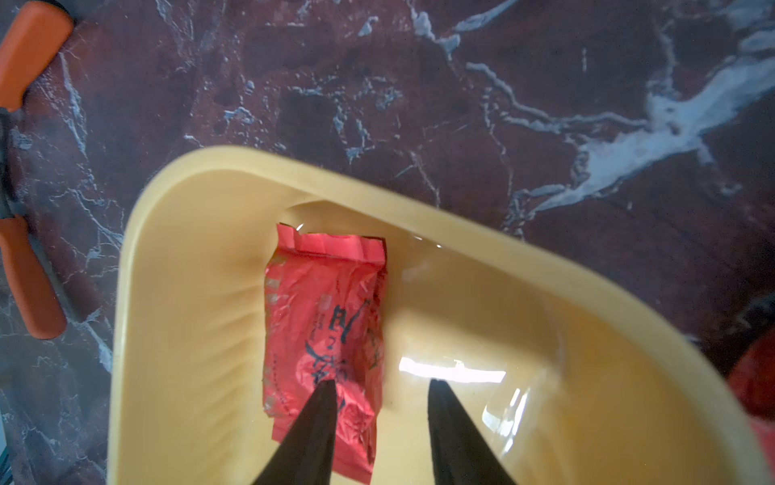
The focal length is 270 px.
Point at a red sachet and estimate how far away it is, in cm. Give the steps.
Position in the image: (324, 281)
Opposite edges: (265, 352), (383, 355)
Span in the image = √((383 − 265)² + (355 − 352)²) = 118 px
Real span ≈ 5.0 cm
Distance = focal length × real span / span in the image = 270 × 5.0 / 118 = 11.4 cm
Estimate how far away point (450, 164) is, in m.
0.114
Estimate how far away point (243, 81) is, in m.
0.143
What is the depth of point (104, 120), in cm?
18.5
